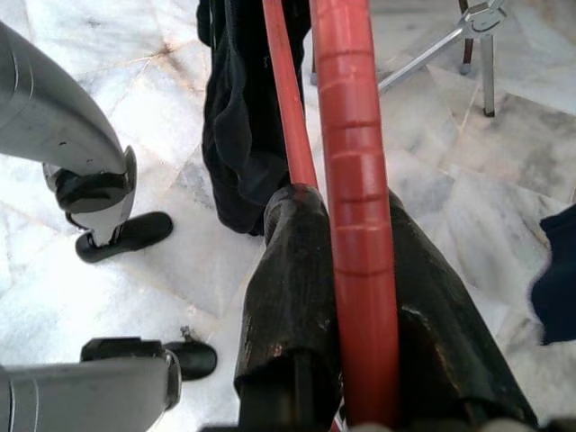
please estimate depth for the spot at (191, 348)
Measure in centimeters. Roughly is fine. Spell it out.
Sixty-six centimetres
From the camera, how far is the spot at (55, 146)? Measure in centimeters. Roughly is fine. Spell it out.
Thirty-three centimetres
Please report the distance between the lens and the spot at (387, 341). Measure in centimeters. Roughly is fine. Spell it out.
Six centimetres
